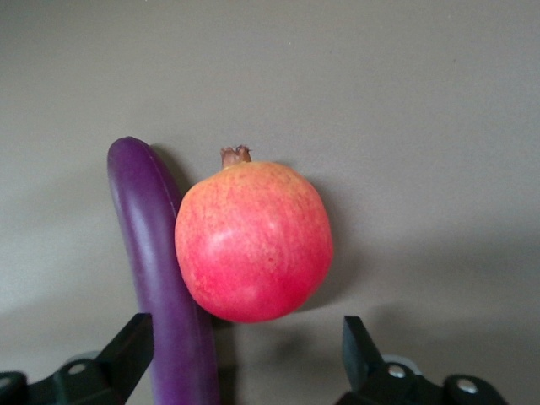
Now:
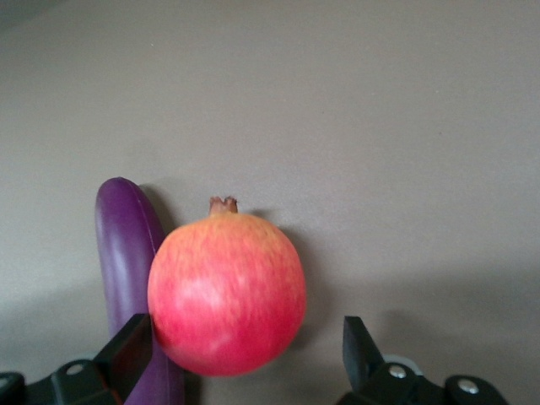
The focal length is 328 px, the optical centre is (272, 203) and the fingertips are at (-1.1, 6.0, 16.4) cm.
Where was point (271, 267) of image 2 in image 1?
[300, 210]
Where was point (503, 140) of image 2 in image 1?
[521, 60]
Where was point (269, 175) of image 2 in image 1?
[280, 121]
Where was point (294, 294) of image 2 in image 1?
[324, 235]
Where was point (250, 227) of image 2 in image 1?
[272, 173]
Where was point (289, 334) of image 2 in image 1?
[324, 274]
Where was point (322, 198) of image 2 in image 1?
[336, 140]
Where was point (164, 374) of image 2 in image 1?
[195, 329]
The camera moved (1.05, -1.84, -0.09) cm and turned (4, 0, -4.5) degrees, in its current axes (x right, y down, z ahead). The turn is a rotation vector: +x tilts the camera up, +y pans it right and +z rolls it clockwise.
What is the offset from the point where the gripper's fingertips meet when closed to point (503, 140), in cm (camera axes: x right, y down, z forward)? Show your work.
Match in image 1: (521, 60)
Lens distortion: small
Without the rotation = (521, 60) rotated by (-4, 0, 4.5) degrees = (524, 106)
Parallax in y = 106 - 140 = -34 px
Pixels from centre = 106 - 203 = -97 px
Depth = (focal length * move down - pixels from centre * move ahead) / parallax = (328 * (-1.84) - (-97) * (-0.09)) / (-34) = (-603.52 - 8.73) / (-34) = -612.25 / (-34) = 18.0 cm
Right of the camera ~ 12.9 cm
Down from the camera ~ -3.5 cm
Offset = (right, down, depth) - fingertips = (12.9, -3.5, 18.0) - (-1.1, 6.0, 16.4) = (14.0, -9.5, 1.6) cm
Would closing now pinch that exact spot? no
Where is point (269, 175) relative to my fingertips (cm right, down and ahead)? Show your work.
Match in image 1: (280, 121)
Lens distortion: small
Without the rotation = (280, 121) rotated by (-4, 0, 4.5) degrees = (285, 146)
Parallax in y = 146 - 175 = -29 px
Pixels from centre = 146 - 203 = -57 px
Depth = (focal length * move down - pixels from centre * move ahead) / parallax = (328 * (-1.84) - (-57) * (-0.09)) / (-29) = (-603.52 - 5.13) / (-29) = -608.65 / (-29) = 21.0 cm
Right of the camera = (x - centre x) * depth / focal length = (269 - 272) * 21.0 / 328 = -0.2 cm
Down from the camera = (y - centre y) * depth / focal length = (175 - 203) * 21.0 / 328 = -1.8 cm
Offset = (right, down, depth) - fingertips = (-0.2, -1.8, 21.0) - (-1.1, 6.0, 16.4) = (0.9, -7.8, 4.6) cm
Would closing now pinch that exact spot? no
